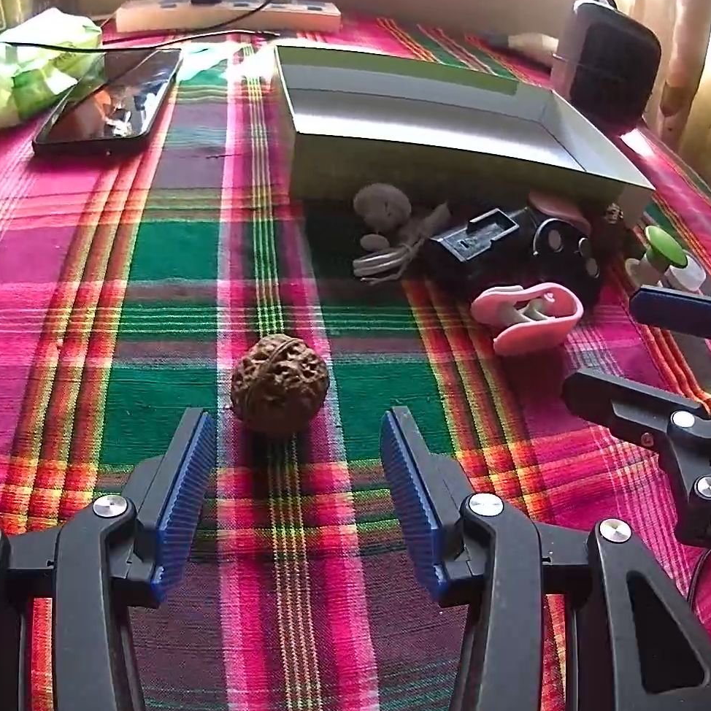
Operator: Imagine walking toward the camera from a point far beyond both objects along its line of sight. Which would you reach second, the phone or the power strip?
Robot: The phone
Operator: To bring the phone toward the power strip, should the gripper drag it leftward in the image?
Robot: No
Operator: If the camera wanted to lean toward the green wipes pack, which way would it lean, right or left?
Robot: Left
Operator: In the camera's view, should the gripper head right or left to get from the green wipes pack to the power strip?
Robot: Right
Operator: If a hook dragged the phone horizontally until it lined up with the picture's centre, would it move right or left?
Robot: Right
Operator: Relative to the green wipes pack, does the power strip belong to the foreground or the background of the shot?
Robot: The background
